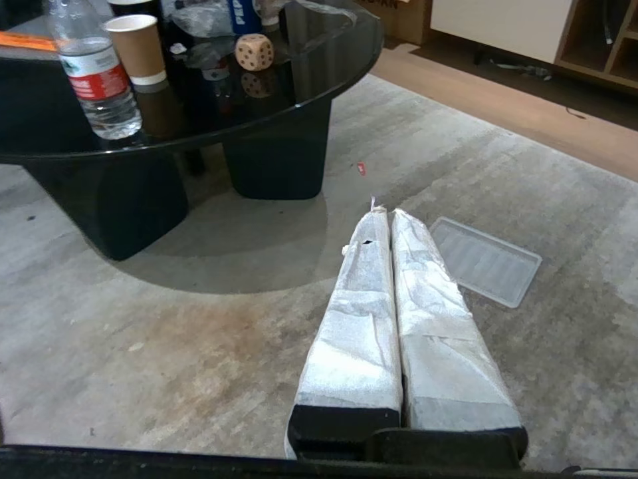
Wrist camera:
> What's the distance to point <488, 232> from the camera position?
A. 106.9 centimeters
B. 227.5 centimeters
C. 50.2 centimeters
A.
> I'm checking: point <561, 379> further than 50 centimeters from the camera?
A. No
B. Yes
B.
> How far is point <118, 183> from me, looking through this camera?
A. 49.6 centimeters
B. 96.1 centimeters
B.
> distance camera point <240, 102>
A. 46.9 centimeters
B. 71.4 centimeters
B.
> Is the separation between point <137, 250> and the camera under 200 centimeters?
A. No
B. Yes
B.
